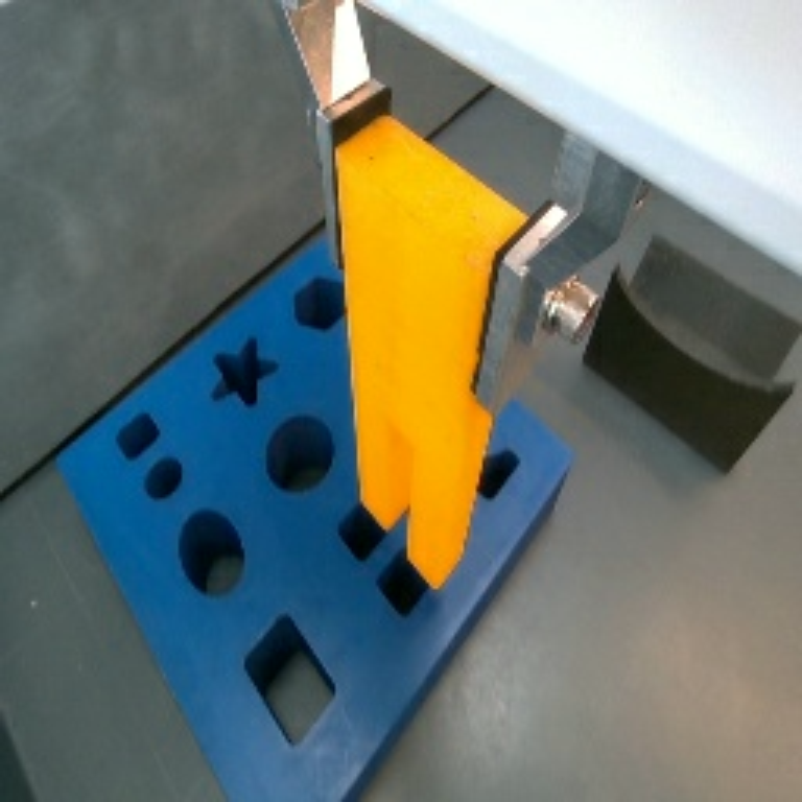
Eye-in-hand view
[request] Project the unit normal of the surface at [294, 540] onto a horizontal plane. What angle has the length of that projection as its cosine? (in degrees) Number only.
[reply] 90
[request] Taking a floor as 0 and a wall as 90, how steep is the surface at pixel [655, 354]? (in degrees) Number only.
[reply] 90
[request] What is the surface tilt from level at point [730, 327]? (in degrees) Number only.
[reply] 49
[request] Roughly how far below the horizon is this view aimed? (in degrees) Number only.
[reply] 53
